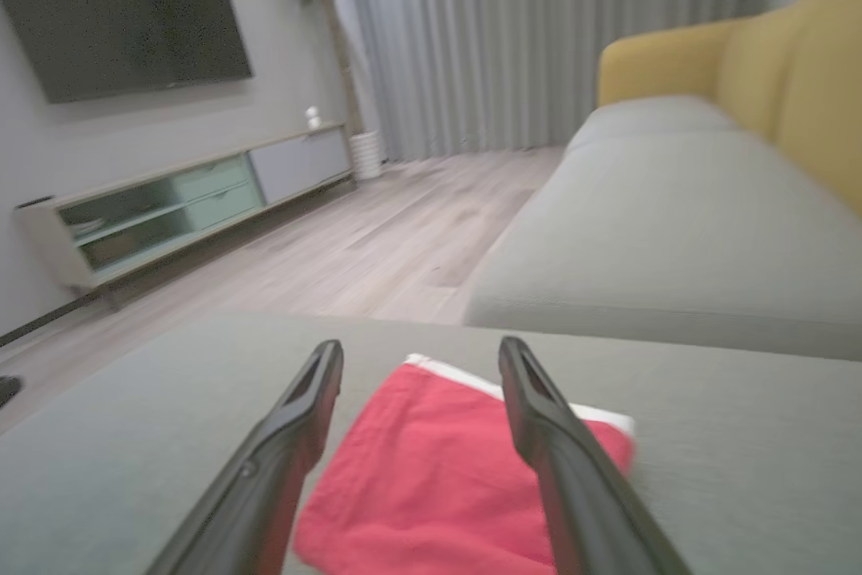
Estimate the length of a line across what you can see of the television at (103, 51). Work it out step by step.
Actual span ~ 112.7 cm
Edge pixels: (25, 51), (245, 51)
Span in pixels = 245 - 25 = 220 px
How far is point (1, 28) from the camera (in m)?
1.490
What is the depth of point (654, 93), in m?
2.142
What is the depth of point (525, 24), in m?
2.939
